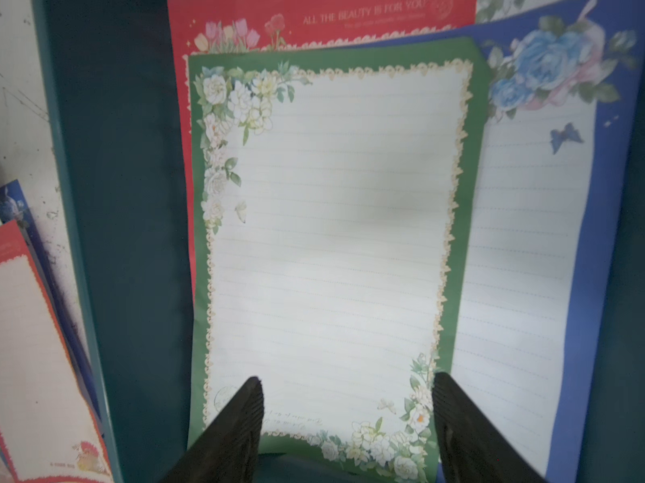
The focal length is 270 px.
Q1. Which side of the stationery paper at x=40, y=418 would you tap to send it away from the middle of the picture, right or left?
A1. right

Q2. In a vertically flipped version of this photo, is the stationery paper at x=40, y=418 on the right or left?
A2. left

